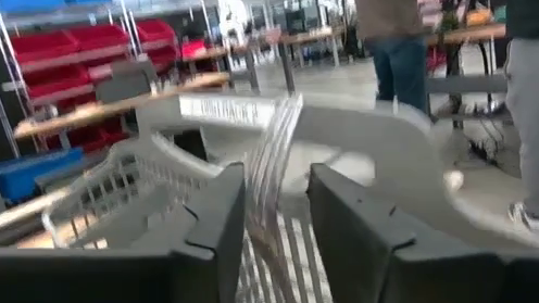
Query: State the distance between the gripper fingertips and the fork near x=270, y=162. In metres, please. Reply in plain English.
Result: Measured at the fingertips, my distance to the fork near x=270, y=162 is 0.007 meters.
